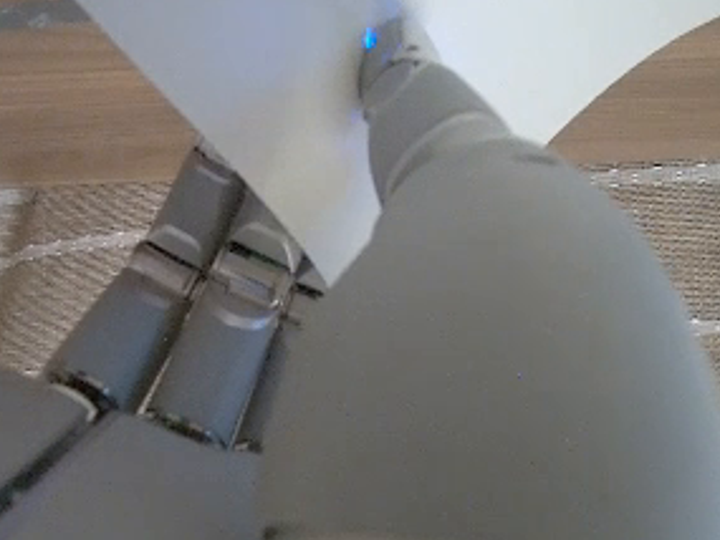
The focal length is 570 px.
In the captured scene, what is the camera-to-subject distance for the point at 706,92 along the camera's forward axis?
325 mm

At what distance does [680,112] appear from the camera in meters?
0.350

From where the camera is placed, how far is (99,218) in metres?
0.497

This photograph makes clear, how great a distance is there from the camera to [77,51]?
266 mm

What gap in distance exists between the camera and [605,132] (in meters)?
0.381

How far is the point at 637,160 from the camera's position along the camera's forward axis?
0.439 metres

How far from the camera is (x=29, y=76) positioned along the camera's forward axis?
291 millimetres

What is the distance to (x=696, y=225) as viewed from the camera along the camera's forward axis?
1.461ft

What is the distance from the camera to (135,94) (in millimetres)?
316

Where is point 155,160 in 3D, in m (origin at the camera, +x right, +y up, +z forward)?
(-0.159, 0.077, 0.431)

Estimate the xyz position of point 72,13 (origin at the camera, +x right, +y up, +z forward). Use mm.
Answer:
(-121, 98, 236)

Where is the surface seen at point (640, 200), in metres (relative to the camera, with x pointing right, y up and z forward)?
(0.209, 0.046, 0.451)
